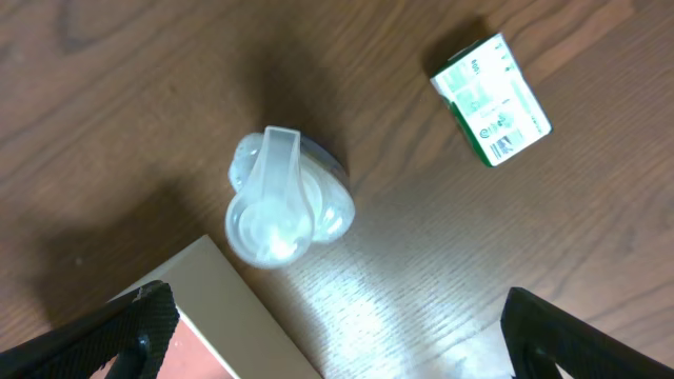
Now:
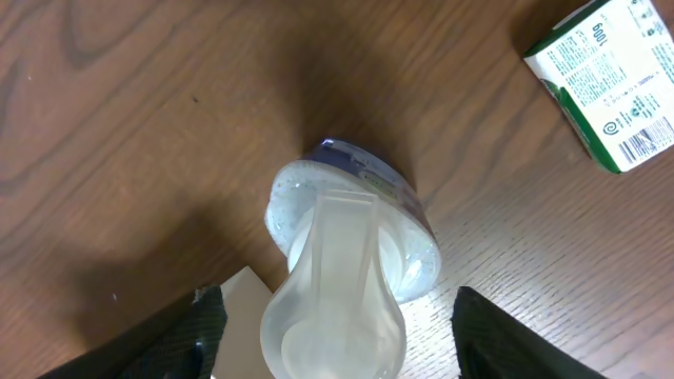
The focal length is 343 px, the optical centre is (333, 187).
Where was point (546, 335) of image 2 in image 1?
[447, 297]
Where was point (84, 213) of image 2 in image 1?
[58, 181]
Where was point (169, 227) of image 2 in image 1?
[138, 198]
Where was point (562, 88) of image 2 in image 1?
[453, 102]
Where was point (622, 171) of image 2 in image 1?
[493, 165]
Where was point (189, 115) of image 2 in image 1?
[165, 102]
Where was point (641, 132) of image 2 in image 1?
[504, 137]
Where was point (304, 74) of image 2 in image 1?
[265, 77]
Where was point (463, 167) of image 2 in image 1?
[386, 159]
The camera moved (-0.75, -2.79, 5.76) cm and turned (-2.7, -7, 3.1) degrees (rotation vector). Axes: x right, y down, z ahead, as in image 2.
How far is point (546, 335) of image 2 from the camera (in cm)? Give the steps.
In image 1: (447, 297)
Lens distortion: small
Without the rotation = (447, 297) rotated by (2.7, 7, -3.1) degrees = (499, 277)
Parallax in y = 277 - 335 = -58 px
Pixels from centre = 277 - 187 = 90 px
Depth = (focal length * move down - pixels from centre * move ahead) / parallax = (343 * (-2.79) - 90 * 5.76) / (-58) = (-956.97 - 518.4) / (-58) = -1475.37 / (-58) = 25.4 cm
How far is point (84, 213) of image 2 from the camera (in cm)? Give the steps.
In image 1: (58, 181)
Lens distortion: small
Without the rotation = (58, 181) rotated by (2.7, 7, -3.1) degrees = (120, 179)
Parallax in x = 120 - 84 = 36 px
Pixels from centre = 120 - 333 = -213 px
Depth = (focal length * move right - pixels from centre * move ahead) / parallax = (343 * (-0.75) - (-213) * 5.76) / 36 = (-257.25 - (-1226.88)) / 36 = 969.63 / 36 = 26.9 cm
